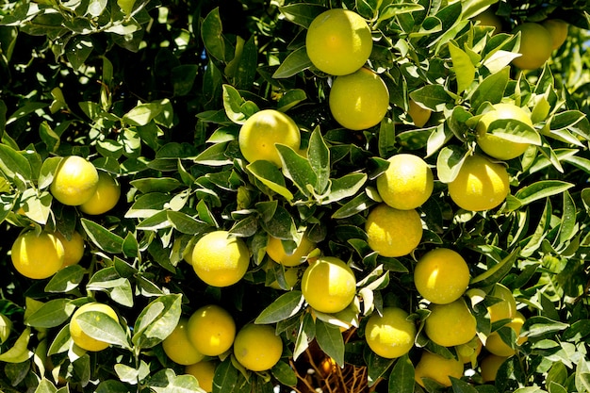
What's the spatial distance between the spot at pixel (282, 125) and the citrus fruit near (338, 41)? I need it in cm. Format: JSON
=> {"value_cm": 12}
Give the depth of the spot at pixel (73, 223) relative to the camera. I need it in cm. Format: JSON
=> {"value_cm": 135}
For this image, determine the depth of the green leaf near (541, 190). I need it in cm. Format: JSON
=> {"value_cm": 135}
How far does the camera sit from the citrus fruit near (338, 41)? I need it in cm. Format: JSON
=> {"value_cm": 119}
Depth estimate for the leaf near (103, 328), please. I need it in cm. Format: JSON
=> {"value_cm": 126}
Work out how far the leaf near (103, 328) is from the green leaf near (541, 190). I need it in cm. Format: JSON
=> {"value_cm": 56}
